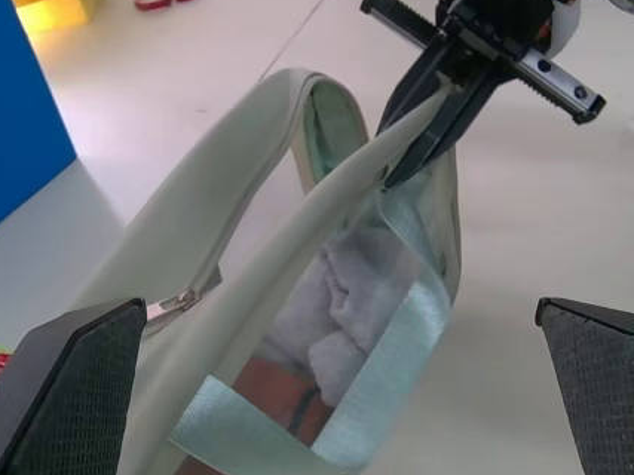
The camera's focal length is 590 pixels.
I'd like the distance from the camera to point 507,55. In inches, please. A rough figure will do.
10in
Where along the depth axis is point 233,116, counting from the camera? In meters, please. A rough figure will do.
0.25m
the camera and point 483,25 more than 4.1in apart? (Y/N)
Y
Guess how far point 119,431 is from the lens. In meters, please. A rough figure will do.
0.09m
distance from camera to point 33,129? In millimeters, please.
477mm
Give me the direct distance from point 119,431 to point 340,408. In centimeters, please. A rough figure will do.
18cm
